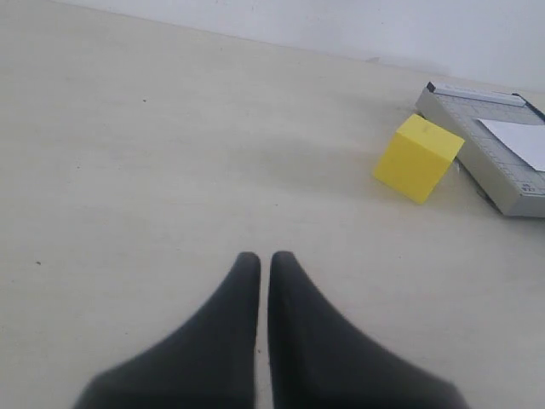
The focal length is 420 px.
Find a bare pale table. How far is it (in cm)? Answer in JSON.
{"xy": [129, 214], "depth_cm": 32.9}
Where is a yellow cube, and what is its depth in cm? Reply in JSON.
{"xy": [417, 158], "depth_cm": 41.5}
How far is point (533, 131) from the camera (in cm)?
56.5
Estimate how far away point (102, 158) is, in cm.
37.1
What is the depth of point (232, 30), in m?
0.645
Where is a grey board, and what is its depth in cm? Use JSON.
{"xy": [502, 190], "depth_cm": 45.8}
